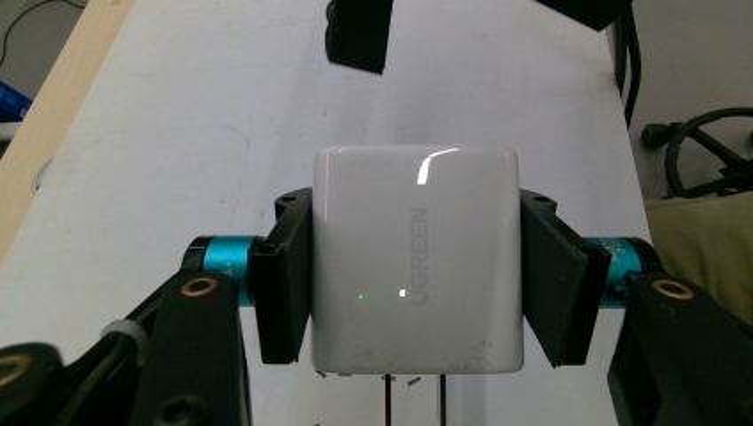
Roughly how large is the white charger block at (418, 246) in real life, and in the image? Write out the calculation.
Real size ≈ 5.5 cm
Opposite edges: (418, 146), (418, 373)
Size in the image = 373 - 146 = 227 px
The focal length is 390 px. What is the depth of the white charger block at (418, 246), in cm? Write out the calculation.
Distance = focal length * real size / size in the image = 390 * 5.5 / 227 = 9.4 cm
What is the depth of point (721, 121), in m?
0.939
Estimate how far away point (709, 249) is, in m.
0.378
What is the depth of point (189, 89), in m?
0.375
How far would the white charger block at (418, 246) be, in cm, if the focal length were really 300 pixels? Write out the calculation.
Distance = focal length * real size / size in the image = 300 * 5.5 / 227 = 7.3 cm
